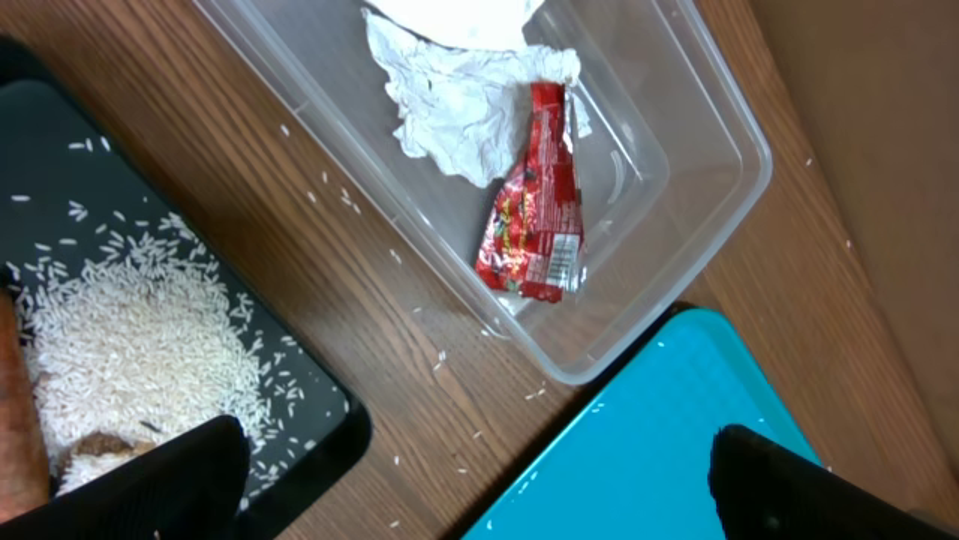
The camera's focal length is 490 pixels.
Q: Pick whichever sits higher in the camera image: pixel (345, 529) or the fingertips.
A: The fingertips.
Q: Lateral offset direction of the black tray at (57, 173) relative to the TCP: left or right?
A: Left.
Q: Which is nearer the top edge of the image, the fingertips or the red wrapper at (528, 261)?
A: The red wrapper at (528, 261).
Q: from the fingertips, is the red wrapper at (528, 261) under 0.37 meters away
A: Yes.
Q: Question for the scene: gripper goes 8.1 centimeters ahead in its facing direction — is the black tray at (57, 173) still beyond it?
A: Yes.
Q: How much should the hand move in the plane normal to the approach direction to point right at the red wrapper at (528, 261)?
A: 0.031 meters to the right, 0.060 meters down.
